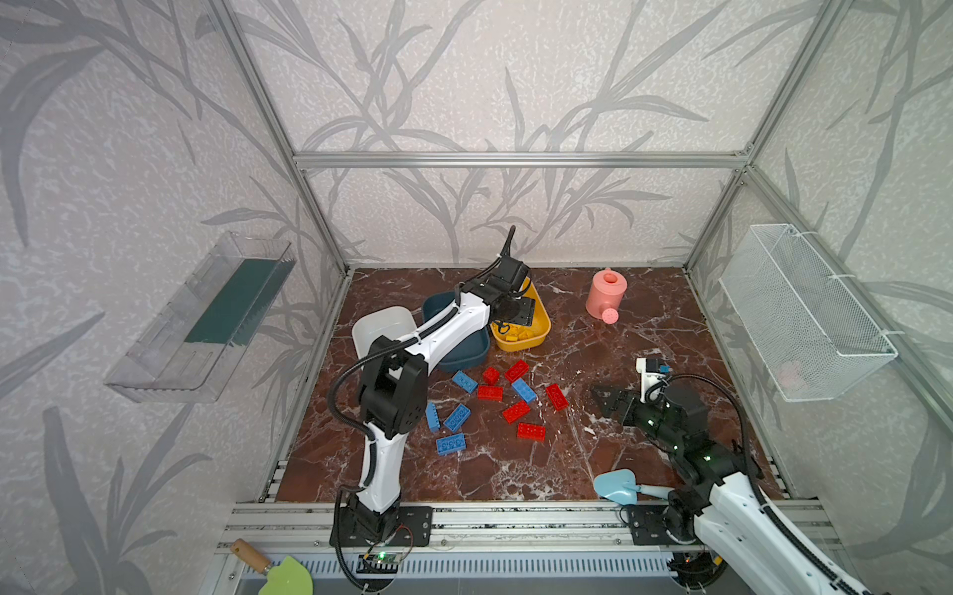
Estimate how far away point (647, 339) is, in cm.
105.0
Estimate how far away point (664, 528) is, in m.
0.742
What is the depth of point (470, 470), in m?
0.824
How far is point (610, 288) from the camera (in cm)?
102.1
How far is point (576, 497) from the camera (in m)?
0.788
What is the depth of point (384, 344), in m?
0.534
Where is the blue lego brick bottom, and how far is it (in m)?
(445, 446), 0.842 m
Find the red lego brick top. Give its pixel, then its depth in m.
(513, 375), 0.952 m
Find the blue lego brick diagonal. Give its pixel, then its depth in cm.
(457, 417), 88.3 cm
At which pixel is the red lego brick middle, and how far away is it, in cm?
(521, 409), 89.6 cm
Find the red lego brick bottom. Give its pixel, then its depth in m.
(533, 432), 0.859 m
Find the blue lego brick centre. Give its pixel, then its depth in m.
(527, 392), 0.926 m
